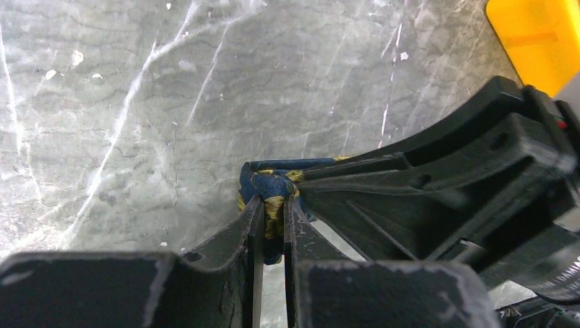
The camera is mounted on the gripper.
Depth estimate for the surface at x=200, y=199, please. Roughly is fine. 0.17 m
What's the depth of the surface at x=94, y=309 in this frame? Roughly is fine. 0.03 m
What's the z-distance of the surface at x=145, y=186 from the camera? Roughly is fine. 0.16 m
How far do you reckon the surface at x=94, y=309 is from the surface at x=200, y=199? Roughly is fine. 0.15 m
